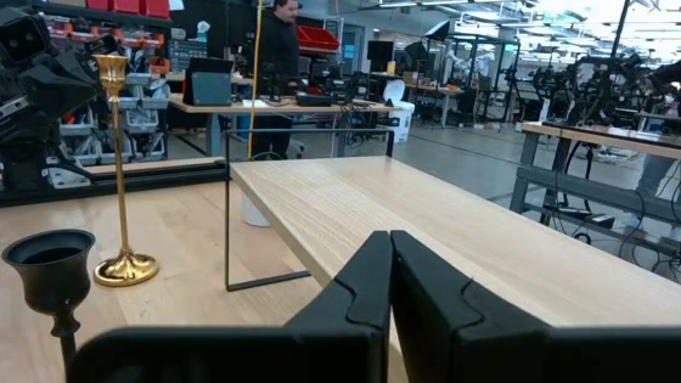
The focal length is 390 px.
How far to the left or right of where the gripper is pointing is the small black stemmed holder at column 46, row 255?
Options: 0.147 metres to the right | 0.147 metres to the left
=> 0.147 metres to the left
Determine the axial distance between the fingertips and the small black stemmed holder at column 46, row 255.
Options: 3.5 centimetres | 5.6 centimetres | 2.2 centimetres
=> 5.6 centimetres
